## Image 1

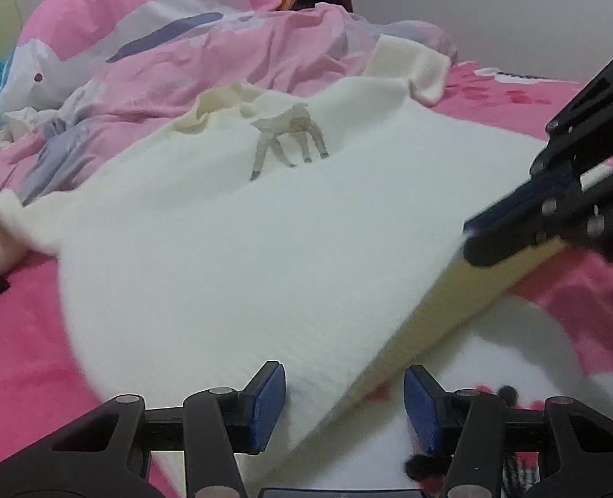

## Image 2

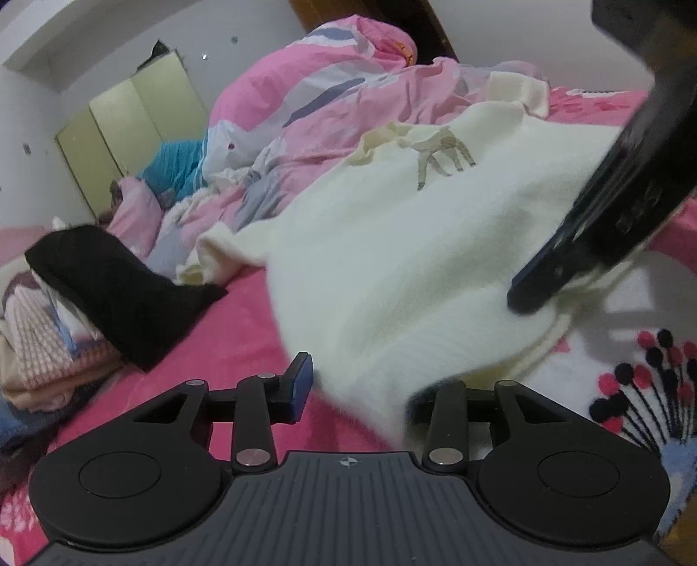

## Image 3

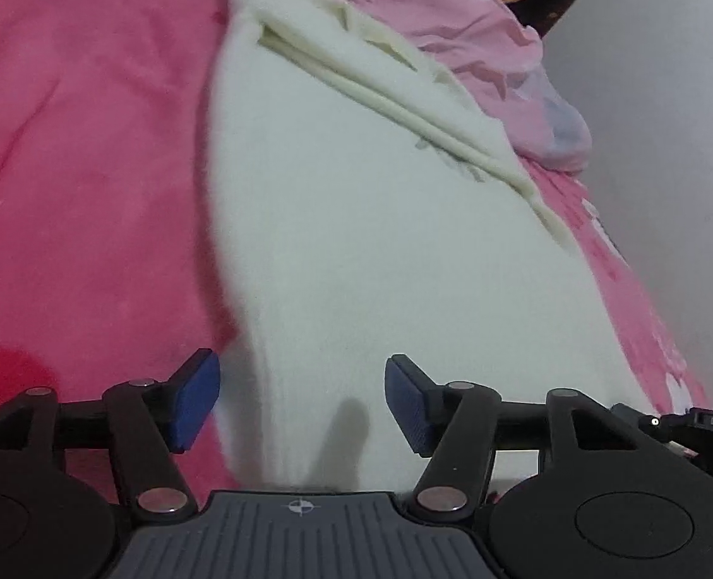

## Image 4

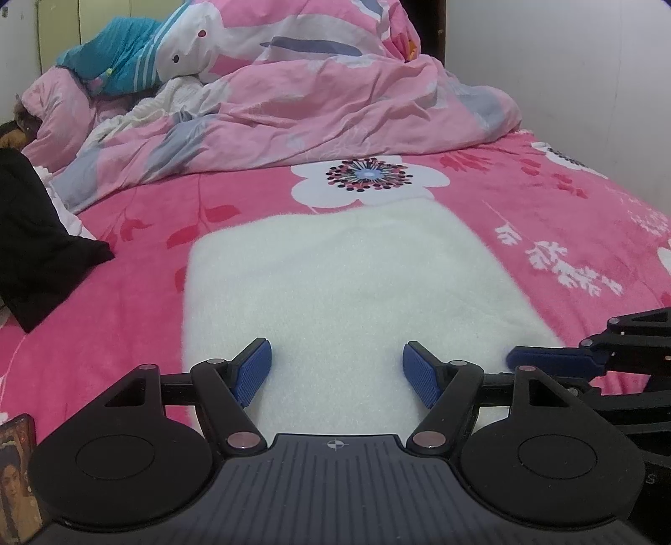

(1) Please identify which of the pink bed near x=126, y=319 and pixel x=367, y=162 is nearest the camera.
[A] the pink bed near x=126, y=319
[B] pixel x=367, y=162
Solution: A
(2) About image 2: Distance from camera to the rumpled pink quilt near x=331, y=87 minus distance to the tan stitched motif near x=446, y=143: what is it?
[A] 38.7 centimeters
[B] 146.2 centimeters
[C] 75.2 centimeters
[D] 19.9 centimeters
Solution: A
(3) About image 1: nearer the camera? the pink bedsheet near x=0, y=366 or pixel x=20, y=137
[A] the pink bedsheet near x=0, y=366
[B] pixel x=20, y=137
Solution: A
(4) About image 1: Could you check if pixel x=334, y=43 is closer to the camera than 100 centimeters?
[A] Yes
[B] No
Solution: A
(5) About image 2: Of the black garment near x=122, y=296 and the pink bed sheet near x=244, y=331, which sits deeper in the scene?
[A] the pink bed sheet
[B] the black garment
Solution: B
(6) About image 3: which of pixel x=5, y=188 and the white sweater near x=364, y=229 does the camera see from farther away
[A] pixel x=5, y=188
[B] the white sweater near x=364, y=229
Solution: B
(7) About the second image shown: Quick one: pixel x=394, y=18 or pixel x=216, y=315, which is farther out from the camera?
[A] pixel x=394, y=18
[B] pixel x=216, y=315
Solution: A
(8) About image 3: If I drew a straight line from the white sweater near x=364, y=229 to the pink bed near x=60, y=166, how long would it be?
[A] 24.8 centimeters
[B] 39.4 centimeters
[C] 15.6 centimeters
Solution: C
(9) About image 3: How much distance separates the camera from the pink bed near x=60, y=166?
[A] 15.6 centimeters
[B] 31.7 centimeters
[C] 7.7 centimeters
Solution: A
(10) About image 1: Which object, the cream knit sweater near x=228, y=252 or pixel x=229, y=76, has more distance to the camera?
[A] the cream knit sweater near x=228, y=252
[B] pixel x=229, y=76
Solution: B
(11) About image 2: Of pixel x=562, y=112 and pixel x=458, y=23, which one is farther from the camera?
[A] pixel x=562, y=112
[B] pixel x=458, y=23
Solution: B
